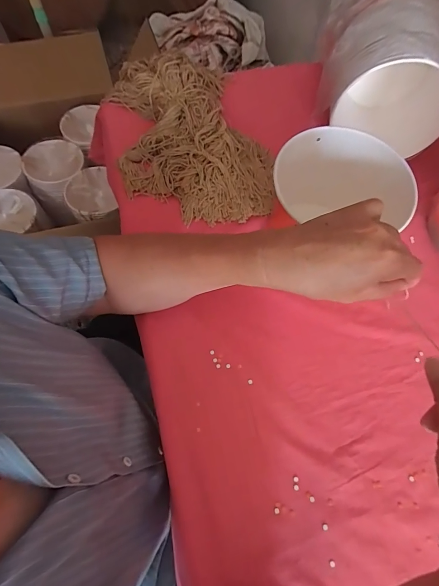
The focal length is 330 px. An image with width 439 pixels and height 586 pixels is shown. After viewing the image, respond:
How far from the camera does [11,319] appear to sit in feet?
0.914

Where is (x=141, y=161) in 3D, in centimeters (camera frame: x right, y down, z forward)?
(-12.8, -21.5, 54.4)

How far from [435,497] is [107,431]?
0.369 metres

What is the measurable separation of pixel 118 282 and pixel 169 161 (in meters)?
0.241

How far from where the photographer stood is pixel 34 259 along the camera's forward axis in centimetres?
31.2

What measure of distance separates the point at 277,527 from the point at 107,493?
18.7cm

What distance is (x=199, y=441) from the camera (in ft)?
1.285

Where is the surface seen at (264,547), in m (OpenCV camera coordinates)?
(0.048, 0.269, 0.351)

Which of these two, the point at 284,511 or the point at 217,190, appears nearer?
the point at 284,511

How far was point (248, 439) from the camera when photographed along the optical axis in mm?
393

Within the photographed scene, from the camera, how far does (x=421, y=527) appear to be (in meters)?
0.357

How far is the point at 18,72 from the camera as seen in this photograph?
1020 mm

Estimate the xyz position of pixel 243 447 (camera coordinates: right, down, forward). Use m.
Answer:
(0.029, 0.181, 0.391)

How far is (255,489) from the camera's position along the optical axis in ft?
1.226

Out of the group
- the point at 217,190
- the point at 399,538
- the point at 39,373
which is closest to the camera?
the point at 39,373

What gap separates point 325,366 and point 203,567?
0.259 meters

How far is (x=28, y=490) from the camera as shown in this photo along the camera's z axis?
0.245 metres

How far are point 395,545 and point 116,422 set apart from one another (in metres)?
0.322

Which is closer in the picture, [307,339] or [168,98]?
[307,339]

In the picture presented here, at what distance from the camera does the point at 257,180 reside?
518mm

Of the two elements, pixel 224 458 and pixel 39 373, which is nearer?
pixel 39 373

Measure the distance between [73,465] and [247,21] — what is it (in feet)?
3.982

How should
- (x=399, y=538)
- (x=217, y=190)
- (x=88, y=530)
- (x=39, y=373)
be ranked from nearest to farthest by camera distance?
(x=88, y=530) < (x=39, y=373) < (x=399, y=538) < (x=217, y=190)
